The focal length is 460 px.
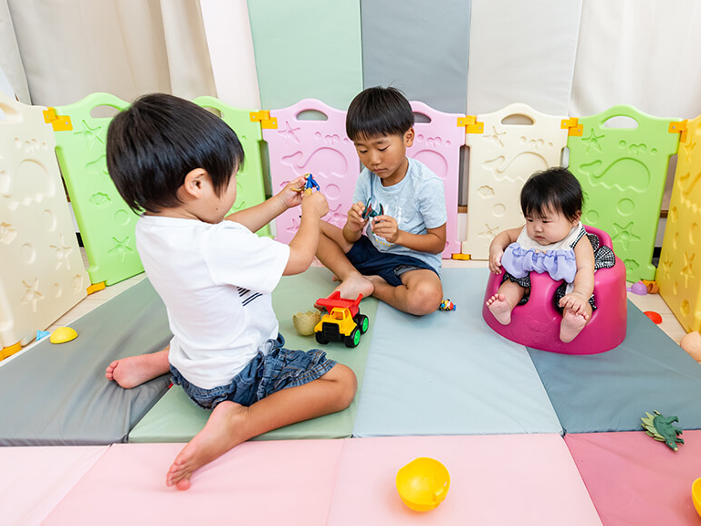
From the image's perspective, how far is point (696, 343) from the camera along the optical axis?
123cm

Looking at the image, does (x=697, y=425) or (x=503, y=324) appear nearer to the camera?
(x=697, y=425)

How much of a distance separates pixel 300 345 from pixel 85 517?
2.07 feet

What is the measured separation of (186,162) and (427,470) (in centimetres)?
70

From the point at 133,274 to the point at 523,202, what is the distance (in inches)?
64.8

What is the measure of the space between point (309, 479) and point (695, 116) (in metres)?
2.11

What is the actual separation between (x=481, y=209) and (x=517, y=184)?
19 centimetres

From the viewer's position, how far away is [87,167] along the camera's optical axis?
1885mm

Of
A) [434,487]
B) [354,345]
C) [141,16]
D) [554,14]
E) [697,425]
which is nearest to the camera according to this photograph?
[434,487]

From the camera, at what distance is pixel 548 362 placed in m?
1.22

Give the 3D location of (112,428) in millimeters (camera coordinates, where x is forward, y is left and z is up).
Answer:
(1072, 520, -366)

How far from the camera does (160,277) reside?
2.97 ft

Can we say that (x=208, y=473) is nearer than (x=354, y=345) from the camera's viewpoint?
Yes

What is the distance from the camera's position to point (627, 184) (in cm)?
175

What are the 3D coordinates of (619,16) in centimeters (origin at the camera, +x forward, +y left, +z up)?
(177, -108, 99)

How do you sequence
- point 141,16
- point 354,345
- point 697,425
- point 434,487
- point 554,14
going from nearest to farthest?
point 434,487 → point 697,425 → point 354,345 → point 554,14 → point 141,16

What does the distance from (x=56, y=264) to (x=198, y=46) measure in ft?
3.68

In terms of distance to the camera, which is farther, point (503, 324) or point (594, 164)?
point (594, 164)

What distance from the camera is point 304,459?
94 centimetres

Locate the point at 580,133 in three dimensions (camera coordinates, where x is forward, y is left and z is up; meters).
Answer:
(1.85, -0.96, 0.54)

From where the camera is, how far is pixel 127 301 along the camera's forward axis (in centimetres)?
174

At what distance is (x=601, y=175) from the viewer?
1.82 m

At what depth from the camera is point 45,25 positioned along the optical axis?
6.99ft
